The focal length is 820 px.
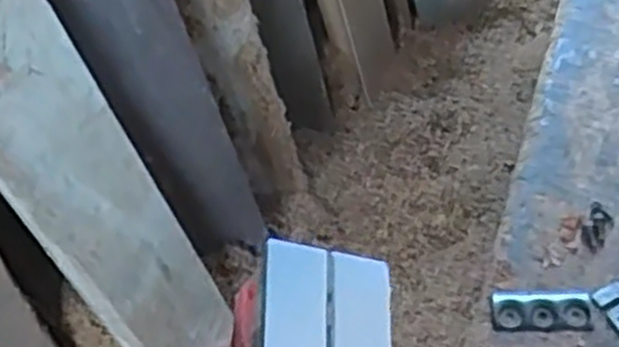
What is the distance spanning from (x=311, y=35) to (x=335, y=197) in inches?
9.54

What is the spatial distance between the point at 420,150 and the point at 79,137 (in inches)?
23.50

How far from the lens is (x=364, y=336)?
0.437 meters

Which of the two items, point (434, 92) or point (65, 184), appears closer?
point (65, 184)

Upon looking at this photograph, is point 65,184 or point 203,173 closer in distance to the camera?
point 65,184

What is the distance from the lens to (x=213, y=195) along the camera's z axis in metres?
1.013

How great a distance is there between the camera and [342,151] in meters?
1.264

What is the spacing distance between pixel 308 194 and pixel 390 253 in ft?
0.497

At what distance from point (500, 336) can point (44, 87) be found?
46.1 centimetres

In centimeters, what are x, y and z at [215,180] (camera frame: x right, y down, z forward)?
(-11.6, 0.9, 100.8)

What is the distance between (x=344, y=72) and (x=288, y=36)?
13.8 cm

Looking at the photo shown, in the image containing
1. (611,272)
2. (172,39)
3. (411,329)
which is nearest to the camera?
(611,272)

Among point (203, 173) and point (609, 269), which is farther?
point (203, 173)

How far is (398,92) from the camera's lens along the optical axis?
134.6 cm

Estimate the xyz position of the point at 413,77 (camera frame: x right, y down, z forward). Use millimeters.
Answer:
(173, -160, 1363)

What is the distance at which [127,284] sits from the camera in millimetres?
876

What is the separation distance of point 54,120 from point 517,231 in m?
0.434

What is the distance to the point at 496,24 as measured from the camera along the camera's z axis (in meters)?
1.473

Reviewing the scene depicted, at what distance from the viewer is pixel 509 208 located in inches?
27.94

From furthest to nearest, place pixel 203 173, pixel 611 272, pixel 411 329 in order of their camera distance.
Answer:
pixel 411 329, pixel 203 173, pixel 611 272

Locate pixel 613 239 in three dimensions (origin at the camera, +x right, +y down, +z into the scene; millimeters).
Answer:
(254, 55, 680)

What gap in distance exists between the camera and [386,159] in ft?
4.110

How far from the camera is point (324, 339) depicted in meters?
0.428
